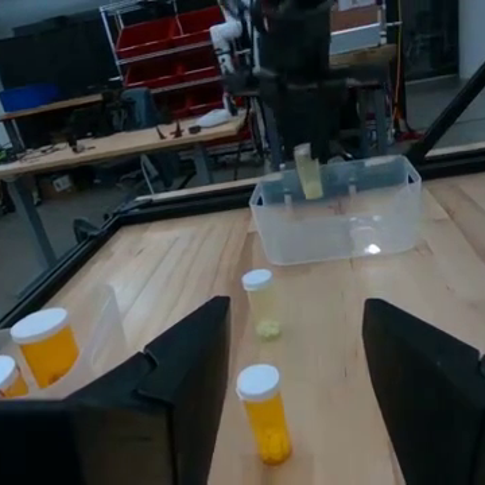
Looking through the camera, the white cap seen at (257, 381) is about 26 centimetres away.
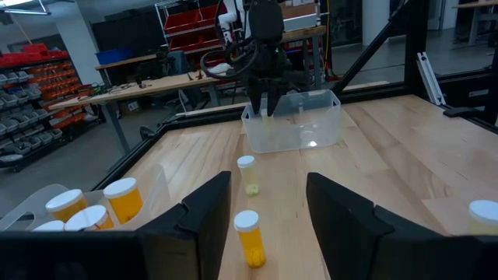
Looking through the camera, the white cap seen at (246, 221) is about 26 centimetres away.
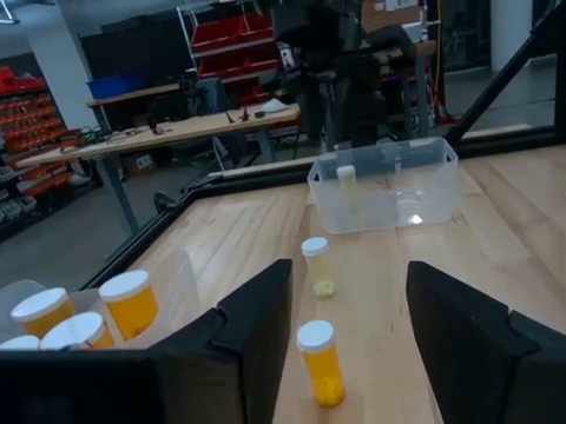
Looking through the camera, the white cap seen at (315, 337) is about 26 centimetres away.
